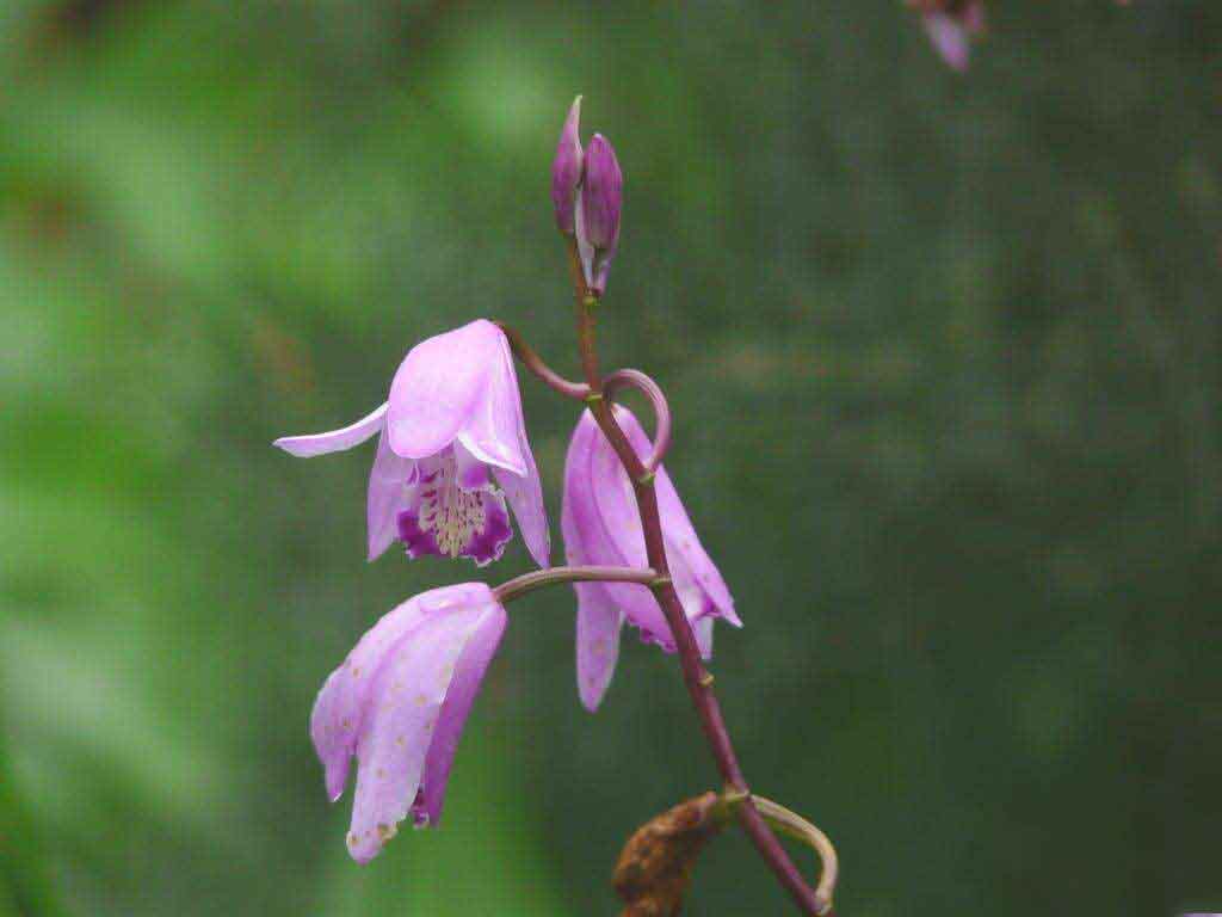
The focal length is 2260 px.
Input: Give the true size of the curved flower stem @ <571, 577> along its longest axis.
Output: roughly 17 mm
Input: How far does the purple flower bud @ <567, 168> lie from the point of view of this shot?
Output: roughly 232 mm
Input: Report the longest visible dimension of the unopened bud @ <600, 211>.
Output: roughly 17 mm
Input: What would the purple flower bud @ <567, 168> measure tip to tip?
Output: roughly 14 mm
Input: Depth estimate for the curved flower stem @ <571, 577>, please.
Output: roughly 234 mm
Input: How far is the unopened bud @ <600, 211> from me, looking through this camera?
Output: roughly 233 mm
